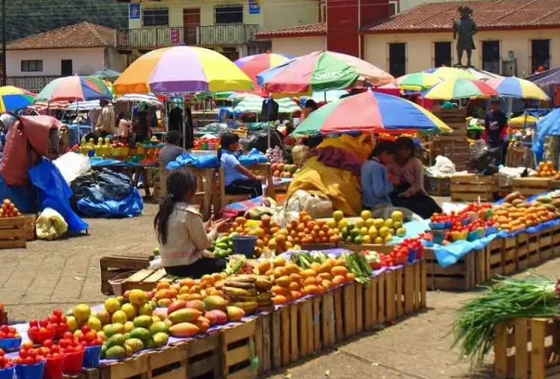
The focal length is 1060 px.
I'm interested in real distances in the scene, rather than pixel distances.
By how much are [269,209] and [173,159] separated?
333 centimetres

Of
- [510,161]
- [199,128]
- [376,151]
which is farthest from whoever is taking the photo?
[199,128]

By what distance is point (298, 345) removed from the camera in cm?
709

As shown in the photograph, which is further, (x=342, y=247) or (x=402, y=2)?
(x=402, y=2)

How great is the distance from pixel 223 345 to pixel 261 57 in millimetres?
13645

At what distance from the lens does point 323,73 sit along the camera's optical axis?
1616 centimetres

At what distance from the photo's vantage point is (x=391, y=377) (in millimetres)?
6684

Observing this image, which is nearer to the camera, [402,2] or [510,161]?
[510,161]

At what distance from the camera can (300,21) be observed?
2201 inches

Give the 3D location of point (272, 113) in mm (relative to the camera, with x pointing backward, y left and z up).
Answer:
(-25014, 166, 1782)

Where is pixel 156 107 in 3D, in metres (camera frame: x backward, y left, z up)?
(-34.84, 4.05, 2.70)

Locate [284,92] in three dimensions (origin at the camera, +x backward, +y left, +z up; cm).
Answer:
(-1614, -6, 148)

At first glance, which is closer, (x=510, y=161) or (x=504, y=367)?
(x=504, y=367)

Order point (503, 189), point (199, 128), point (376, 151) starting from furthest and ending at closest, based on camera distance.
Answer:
point (199, 128) > point (503, 189) > point (376, 151)

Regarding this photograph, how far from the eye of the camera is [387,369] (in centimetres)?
686

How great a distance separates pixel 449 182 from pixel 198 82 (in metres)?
4.80

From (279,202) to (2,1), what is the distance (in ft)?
129

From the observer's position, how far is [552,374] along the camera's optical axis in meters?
6.41

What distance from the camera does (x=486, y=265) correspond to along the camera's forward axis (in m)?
9.98

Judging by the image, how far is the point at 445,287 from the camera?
9.57 metres

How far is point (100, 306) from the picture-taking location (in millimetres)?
6637

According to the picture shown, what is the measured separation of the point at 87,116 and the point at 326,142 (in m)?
27.2

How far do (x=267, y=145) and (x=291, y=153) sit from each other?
11.3 ft
